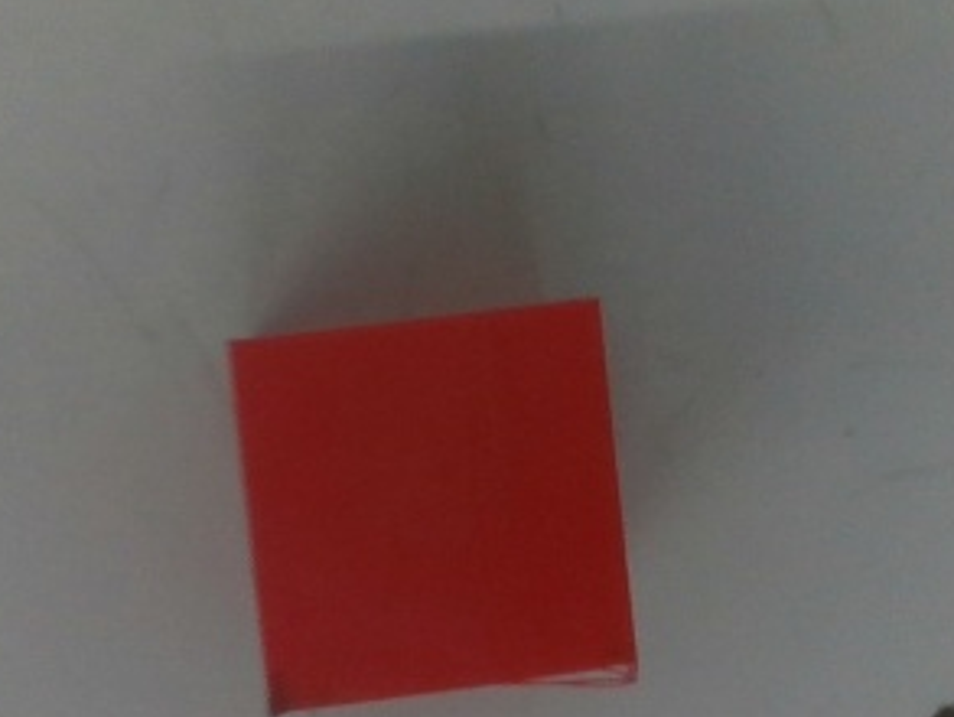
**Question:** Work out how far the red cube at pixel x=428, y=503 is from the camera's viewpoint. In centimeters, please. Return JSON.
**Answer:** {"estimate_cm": 18.7}

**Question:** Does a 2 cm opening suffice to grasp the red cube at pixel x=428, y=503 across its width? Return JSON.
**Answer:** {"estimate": false}

